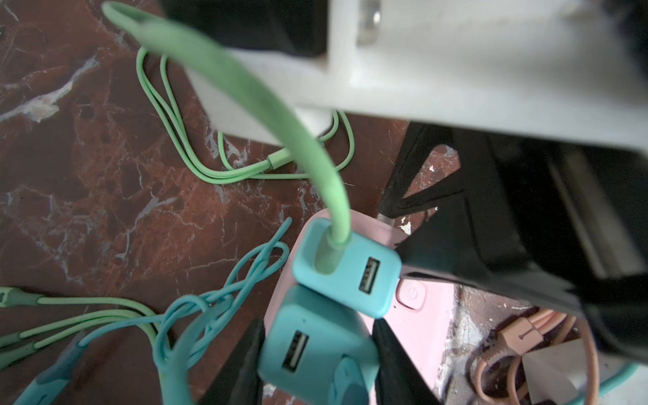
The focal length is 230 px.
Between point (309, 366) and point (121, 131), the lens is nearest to point (309, 366).
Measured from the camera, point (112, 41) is 19 centimetres away.
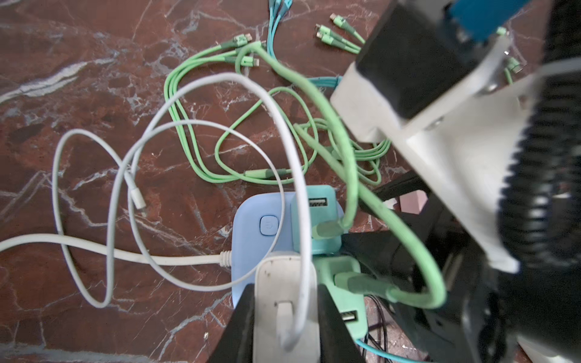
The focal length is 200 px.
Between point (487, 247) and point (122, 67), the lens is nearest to point (487, 247).
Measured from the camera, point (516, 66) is 29 centimetres away.
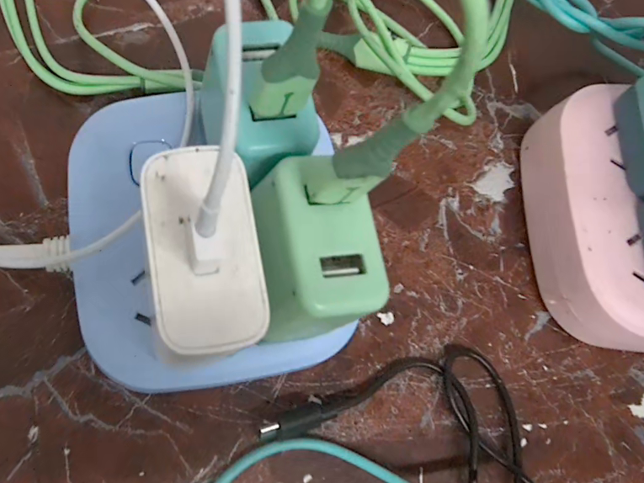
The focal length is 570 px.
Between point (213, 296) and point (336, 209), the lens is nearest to point (213, 296).
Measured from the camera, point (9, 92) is 21 centimetres away.
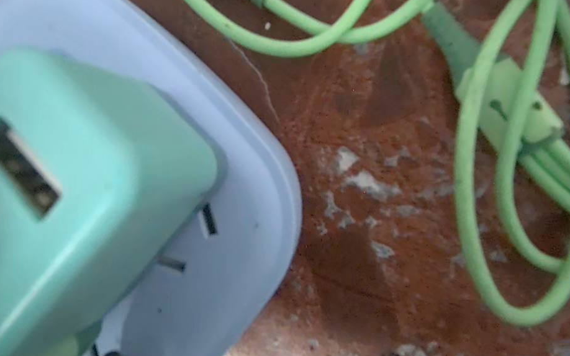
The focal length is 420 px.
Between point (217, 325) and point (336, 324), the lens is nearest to point (217, 325).
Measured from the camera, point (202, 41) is 12 centimetres away.
